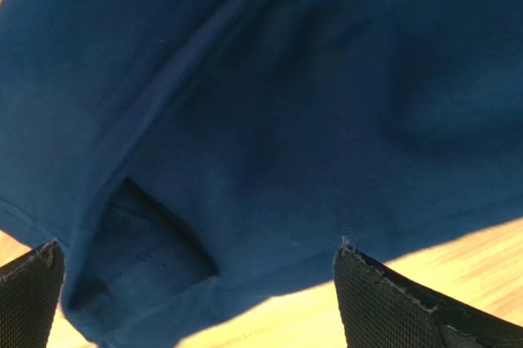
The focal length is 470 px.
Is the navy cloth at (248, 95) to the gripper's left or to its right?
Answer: Right.
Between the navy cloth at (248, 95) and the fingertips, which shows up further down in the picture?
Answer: The fingertips.
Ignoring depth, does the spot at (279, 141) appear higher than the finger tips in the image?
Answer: Yes.
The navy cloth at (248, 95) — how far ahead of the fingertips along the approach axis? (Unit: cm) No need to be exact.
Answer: 5 centimetres.
